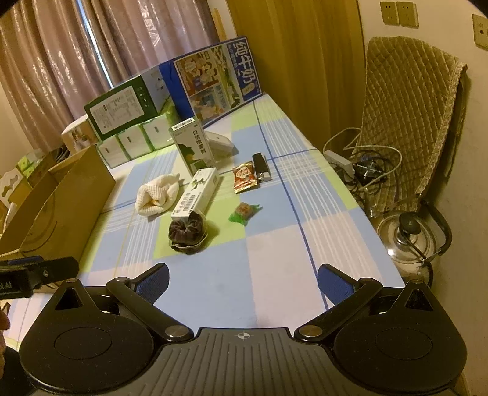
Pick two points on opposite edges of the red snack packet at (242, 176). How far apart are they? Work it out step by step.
Physical span ~ 3.6 cm
Edges: (234, 179), (254, 174)
Span in pixels = sqrt((254 - 234)**2 + (179 - 174)**2) = 21 px
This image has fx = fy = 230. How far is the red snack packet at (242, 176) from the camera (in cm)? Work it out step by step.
Distance = focal length * physical span / span in pixels = 230 * 3.6 / 21 = 39.4 cm
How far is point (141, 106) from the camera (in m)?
0.526
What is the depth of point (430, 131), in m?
0.450
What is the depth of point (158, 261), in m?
0.325
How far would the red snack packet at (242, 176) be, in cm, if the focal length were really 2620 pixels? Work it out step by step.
Distance = focal length * physical span / span in pixels = 2620 * 3.6 / 21 = 449.1 cm
